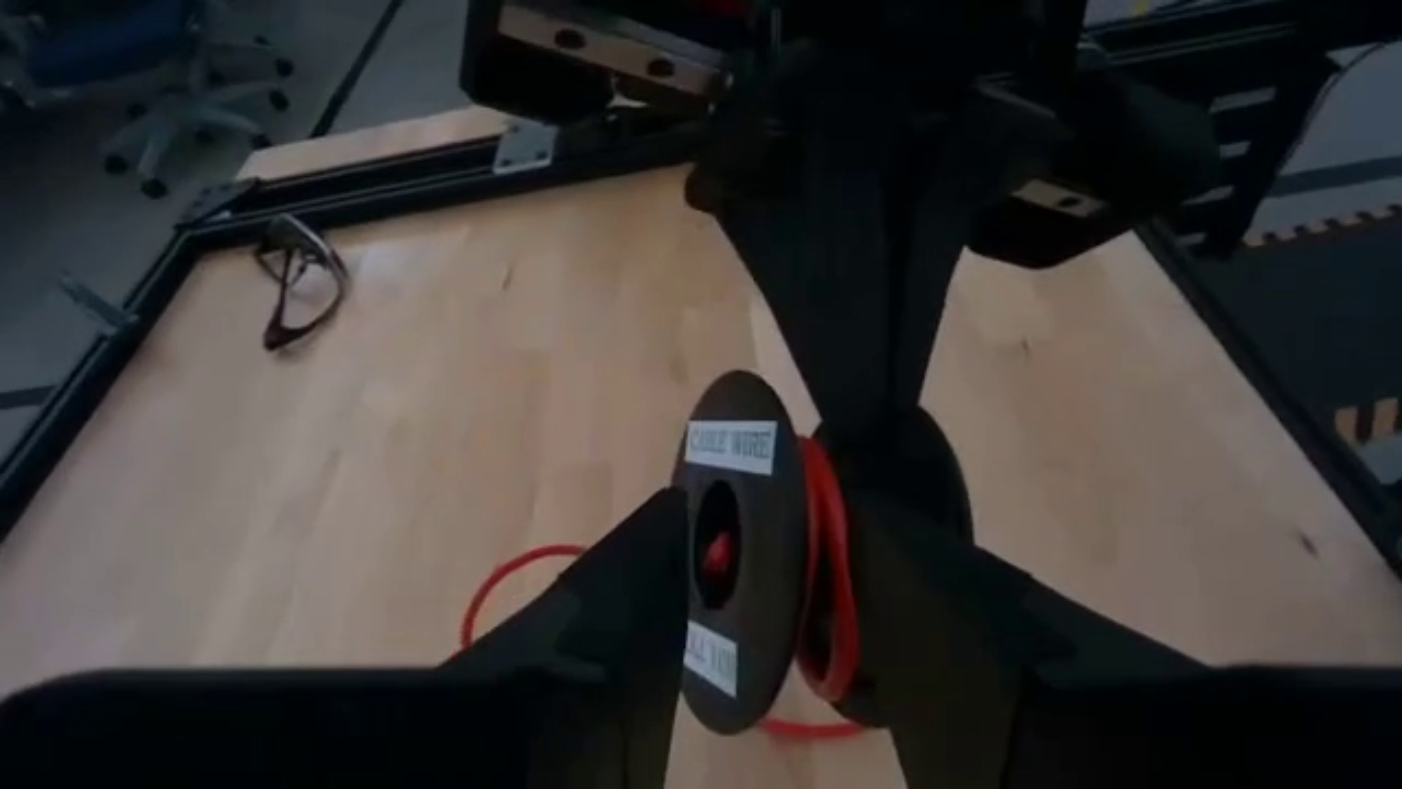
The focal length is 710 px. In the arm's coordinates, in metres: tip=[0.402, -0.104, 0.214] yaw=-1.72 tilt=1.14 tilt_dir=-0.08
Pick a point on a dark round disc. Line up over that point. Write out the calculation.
Dark round disc: at (737, 474)
Going straight down, the gripper lands at: (770, 524)
Error right in the picture ≈ -0.005 m
Error up in the picture ≈ 0.015 m
Picture right, in the arm's axes = (cos(yaw), sin(yaw)) = (cos(-1.72), sin(-1.72)) = (-0.149, -0.989)
Picture up, in the arm's axes = (-sin(yaw), cos(yaw)) = (0.989, -0.149)
Move = error right * picture right + error up * picture up = -0.005 * (-0.149, -0.989) + 0.015 * (0.989, -0.149) = (0.016, 0.003) m
Goal = tip + move = (0.402, -0.104) + (0.016, 0.003) = (0.418, -0.101) m
Length of the move = sqrt(0.016^2 + 0.003^2) = 0.016 m
Already lined up (within 0.02 m)? 0.016 < 0.02, so yes
